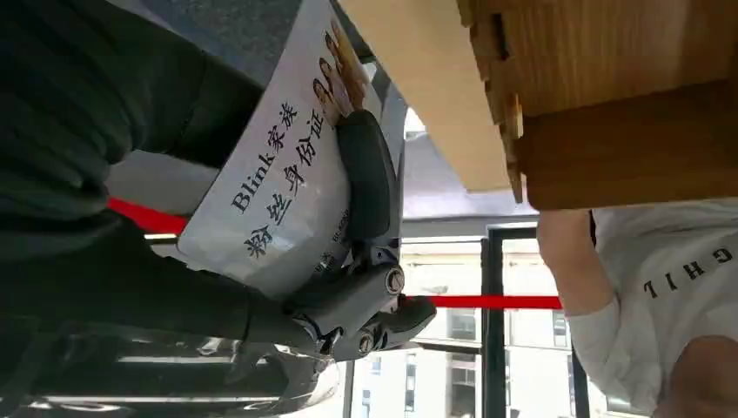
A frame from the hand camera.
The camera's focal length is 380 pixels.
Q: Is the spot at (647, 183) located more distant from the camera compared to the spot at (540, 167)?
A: No
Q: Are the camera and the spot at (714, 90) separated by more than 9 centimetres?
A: Yes
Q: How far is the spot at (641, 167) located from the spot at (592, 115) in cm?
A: 4.1 centimetres
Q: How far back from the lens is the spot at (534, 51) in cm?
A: 19.6 centimetres
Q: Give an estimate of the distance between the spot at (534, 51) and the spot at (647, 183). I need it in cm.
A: 8.8 centimetres
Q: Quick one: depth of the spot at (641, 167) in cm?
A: 19.1 centimetres
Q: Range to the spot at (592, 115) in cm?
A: 21.2 centimetres
